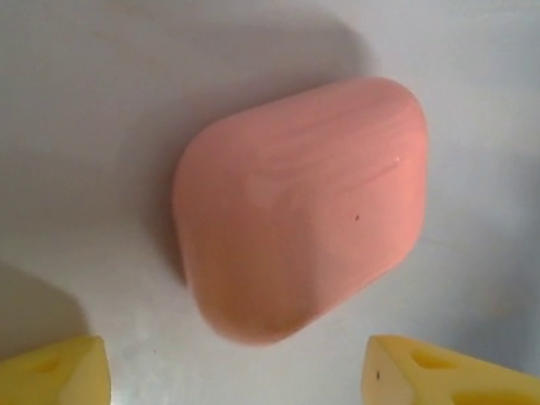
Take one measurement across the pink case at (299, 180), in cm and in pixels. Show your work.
Physical size ≈ 4.1 cm
Opposite edges: (275, 101), (338, 302)
Size in pixels = √((338 − 275)² + (302 − 101)²) = 211 px
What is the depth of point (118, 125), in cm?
8.8
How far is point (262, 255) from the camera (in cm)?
8.8
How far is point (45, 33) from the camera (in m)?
0.078
